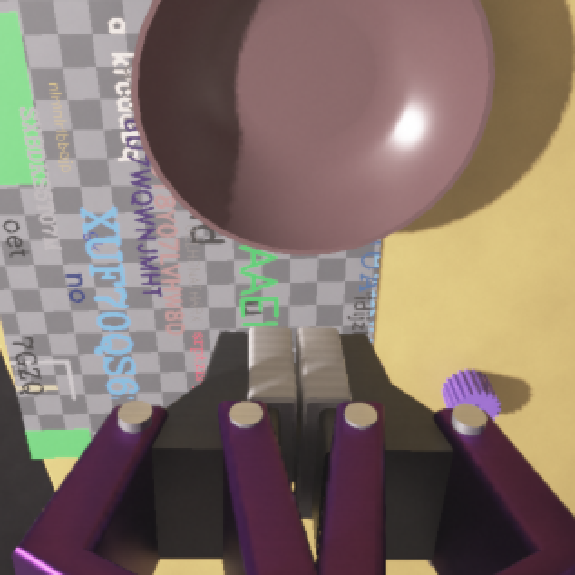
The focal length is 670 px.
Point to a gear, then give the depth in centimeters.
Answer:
(470,392), 43.9 centimeters

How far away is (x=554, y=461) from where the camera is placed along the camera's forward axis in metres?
0.509

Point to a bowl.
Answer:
(312, 77)

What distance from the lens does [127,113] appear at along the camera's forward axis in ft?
1.121

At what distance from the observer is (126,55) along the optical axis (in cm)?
32.5

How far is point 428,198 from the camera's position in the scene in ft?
1.107

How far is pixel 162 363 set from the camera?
17.14 inches

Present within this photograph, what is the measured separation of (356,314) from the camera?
1.388ft

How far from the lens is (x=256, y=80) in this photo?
332mm

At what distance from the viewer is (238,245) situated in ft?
1.281

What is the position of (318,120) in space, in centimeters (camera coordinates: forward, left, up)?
(34.6, -1.6, 8.8)
